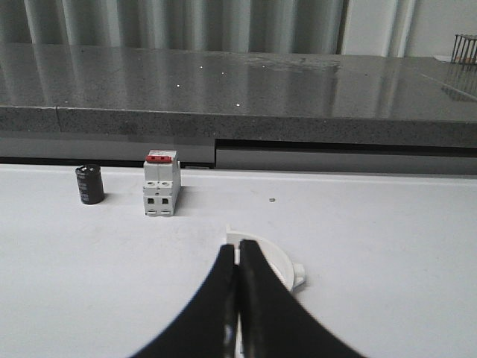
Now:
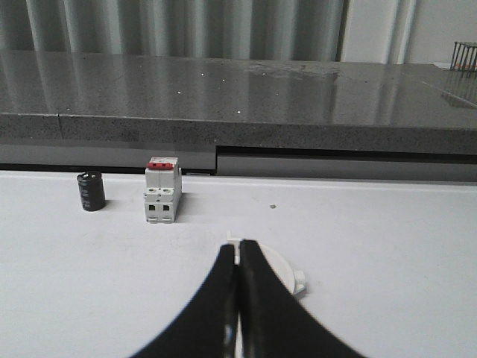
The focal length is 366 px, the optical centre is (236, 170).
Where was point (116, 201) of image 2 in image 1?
[115, 195]
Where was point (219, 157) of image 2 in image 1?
[218, 151]
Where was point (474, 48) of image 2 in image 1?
[475, 40]
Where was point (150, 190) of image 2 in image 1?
[149, 183]
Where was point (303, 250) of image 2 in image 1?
[302, 244]
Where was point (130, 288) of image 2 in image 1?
[129, 281]
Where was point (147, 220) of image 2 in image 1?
[146, 213]
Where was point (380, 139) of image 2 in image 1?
[380, 132]
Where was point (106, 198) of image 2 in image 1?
[105, 191]
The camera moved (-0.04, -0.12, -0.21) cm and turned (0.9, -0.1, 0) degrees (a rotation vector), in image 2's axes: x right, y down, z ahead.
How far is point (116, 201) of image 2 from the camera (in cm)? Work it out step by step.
Match in image 1: (115, 195)
Lens distortion: small
Corrected for the turn = (115, 195) rotated by (-0.9, 0.1, 0) degrees = (116, 201)
Parallax in x = 116 - 116 = 0 px, too small to triangulate
Depth by eye ≈ 51.0 cm
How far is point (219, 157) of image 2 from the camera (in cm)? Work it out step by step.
Match in image 1: (218, 151)
Lens distortion: small
Corrected for the turn = (218, 151) rotated by (-0.9, 0.1, 0) degrees = (219, 157)
Parallax in x = 219 - 219 = 0 px, too small to triangulate
Depth by eye ≈ 58.3 cm
